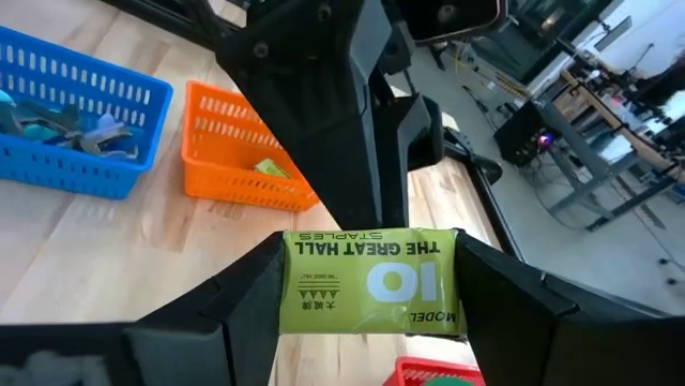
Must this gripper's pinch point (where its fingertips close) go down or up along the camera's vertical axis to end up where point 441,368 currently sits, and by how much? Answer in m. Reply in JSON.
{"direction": "down", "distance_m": 0.118}

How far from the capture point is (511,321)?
2.79 inches

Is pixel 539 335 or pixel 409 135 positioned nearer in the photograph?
pixel 539 335

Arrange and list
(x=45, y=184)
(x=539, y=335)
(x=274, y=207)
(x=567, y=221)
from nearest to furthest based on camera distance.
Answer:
(x=539, y=335) → (x=45, y=184) → (x=274, y=207) → (x=567, y=221)

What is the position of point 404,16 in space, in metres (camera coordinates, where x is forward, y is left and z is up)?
(0.161, -0.030, 0.080)

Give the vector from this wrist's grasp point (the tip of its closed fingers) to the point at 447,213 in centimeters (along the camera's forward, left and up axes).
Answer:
(41.7, -15.2, -1.8)

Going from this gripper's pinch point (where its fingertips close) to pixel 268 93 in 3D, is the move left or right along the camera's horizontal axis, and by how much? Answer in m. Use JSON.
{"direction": "left", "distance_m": 0.036}

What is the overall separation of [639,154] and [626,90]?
91.3 centimetres

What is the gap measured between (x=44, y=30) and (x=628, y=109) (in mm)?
4118

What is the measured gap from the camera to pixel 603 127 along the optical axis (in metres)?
3.057

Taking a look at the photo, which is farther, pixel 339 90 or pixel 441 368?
pixel 441 368

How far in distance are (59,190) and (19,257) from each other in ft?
0.195

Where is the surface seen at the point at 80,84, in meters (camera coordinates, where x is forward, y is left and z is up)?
(0.298, 0.224, 0.091)

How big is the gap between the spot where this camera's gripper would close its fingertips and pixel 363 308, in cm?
2.2

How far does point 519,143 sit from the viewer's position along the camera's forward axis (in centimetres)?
310.7

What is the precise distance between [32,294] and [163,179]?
5.10 inches

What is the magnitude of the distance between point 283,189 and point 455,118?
3.194 meters

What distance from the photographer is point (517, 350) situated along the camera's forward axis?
0.228ft

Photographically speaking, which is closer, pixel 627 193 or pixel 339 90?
pixel 339 90

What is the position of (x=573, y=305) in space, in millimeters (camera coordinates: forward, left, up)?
(62, -42, -21)

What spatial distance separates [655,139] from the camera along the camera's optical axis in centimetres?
276.9

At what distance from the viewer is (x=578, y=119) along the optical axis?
3.311m

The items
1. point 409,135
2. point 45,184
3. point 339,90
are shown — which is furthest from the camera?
point 45,184

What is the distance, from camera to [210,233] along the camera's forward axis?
1.009ft

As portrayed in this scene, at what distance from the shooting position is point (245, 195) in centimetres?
33.0

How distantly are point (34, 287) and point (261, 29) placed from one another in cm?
22.9

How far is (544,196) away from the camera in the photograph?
9.948 feet
